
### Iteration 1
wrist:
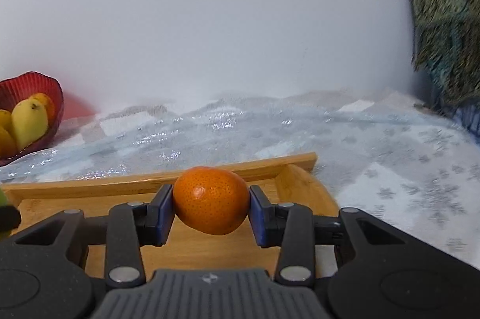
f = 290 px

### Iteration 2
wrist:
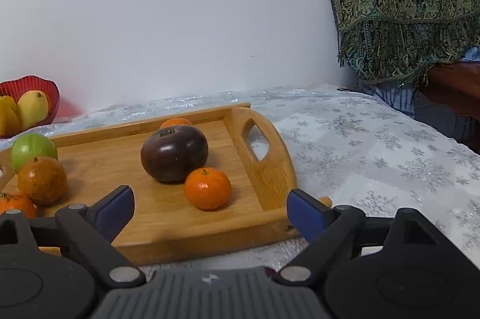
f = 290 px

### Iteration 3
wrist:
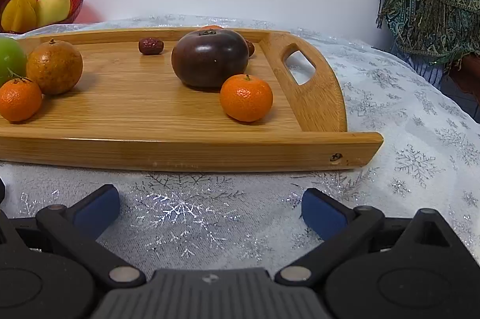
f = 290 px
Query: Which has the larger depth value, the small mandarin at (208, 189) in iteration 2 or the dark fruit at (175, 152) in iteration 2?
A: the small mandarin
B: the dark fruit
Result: B
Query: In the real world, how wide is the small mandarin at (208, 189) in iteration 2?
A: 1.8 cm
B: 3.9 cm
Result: B
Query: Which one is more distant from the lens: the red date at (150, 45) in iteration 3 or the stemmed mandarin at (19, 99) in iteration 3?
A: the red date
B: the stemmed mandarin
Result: A
